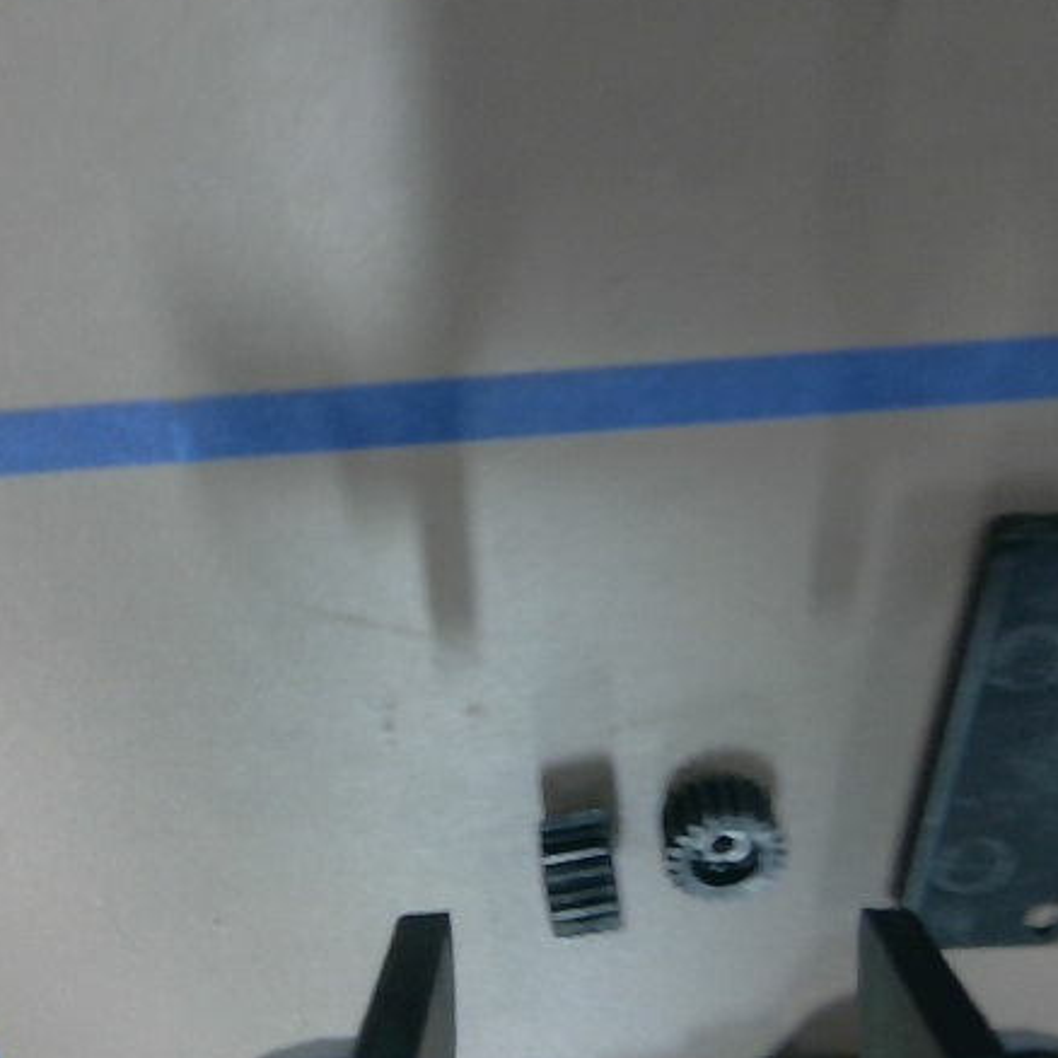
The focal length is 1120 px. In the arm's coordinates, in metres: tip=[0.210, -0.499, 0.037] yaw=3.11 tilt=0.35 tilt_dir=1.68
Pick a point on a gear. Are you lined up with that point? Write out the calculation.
Gear: pixel (723, 846)
Going straight down, the gripper lands at: (623, 774)
Error right in the image ≈ 0.017 m
Error up in the image ≈ -0.013 m
Image right, in the arm's axes = (cos(yaw), sin(yaw)) = (cos(3.11), sin(3.11)) = (-1.000, 0.032)
Image up, in the arm's axes = (-sin(yaw), cos(yaw)) = (-0.032, -1.000)
Move = error right × image right + error up × image up = 0.017 × (-1.000, 0.032) + (-0.013) × (-0.032, -1.000) = (-0.017, 0.014) m
New position = tip + move = (0.210, -0.499) + (-0.017, 0.014) = (0.193, -0.485) m
Length of the move = √((-0.017)² + 0.014²) = 0.022 m
Lined up (within 0.02 m)? 0.022 ≥ 0.02, so no
